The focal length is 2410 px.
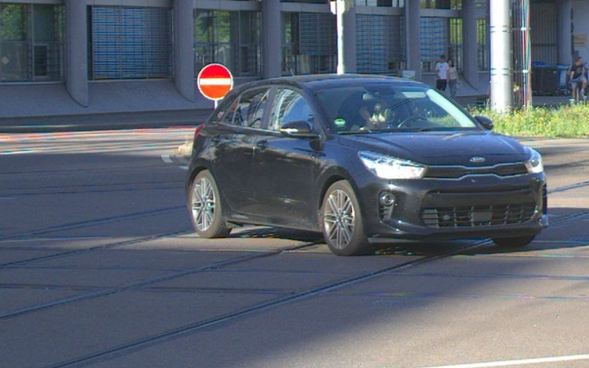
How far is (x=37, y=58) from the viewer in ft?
219

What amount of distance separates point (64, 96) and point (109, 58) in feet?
7.61

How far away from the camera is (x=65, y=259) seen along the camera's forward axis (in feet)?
65.2

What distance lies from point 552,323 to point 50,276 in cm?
506

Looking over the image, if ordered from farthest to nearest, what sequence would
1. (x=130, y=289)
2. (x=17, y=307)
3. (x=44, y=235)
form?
(x=44, y=235)
(x=130, y=289)
(x=17, y=307)

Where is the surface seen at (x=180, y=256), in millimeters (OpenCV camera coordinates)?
(-898, 570, 19090)

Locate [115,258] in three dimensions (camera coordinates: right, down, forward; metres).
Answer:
(-1.40, 0.58, 19.12)

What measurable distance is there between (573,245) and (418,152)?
5.42ft

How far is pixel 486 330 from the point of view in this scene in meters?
13.7

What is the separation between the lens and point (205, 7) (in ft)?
241

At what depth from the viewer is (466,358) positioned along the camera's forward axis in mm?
12391

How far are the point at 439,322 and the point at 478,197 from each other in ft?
16.4

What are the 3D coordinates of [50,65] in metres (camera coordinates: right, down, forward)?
(-6.78, -3.26, 67.57)

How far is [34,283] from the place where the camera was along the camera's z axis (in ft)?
56.5

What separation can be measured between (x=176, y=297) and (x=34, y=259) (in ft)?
11.4

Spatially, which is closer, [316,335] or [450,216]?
[316,335]

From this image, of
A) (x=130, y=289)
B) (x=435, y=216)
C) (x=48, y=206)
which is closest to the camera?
(x=130, y=289)

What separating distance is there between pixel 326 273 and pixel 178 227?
5.39 m

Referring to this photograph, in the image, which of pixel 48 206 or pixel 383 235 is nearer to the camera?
pixel 383 235

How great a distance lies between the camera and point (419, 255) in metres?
19.0

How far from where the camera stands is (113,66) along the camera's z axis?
7028cm

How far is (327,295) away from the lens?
16.0 metres

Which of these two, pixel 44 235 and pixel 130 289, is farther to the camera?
pixel 44 235
